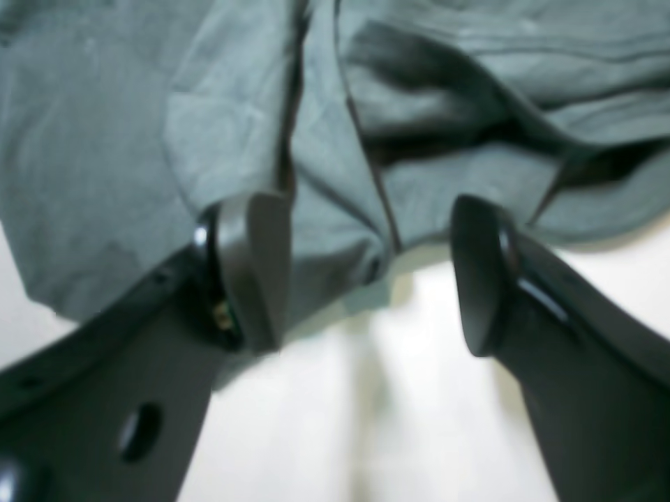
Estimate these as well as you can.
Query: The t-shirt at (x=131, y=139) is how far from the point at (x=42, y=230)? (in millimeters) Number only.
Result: 76
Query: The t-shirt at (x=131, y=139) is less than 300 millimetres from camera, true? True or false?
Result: true
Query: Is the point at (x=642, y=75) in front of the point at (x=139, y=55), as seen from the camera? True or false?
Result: true
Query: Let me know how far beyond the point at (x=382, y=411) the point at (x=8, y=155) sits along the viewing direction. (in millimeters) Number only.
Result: 83
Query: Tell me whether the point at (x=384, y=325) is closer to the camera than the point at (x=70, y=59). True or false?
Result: true
